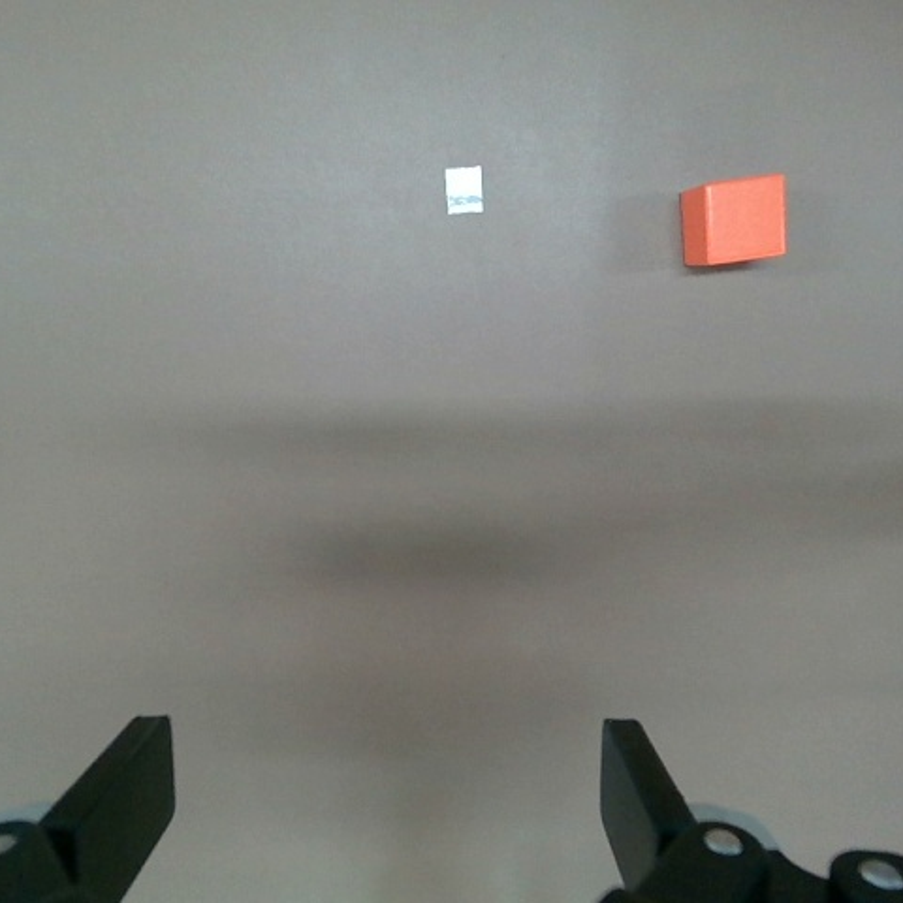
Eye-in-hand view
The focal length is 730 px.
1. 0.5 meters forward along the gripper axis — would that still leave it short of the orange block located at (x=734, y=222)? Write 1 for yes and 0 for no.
0
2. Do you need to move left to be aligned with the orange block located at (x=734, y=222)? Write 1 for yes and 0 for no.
0
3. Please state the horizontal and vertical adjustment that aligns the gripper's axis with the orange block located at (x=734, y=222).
right by 0.196 meters and up by 0.183 meters
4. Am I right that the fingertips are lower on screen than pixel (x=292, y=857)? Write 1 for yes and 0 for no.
0
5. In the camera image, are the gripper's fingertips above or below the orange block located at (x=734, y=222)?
below
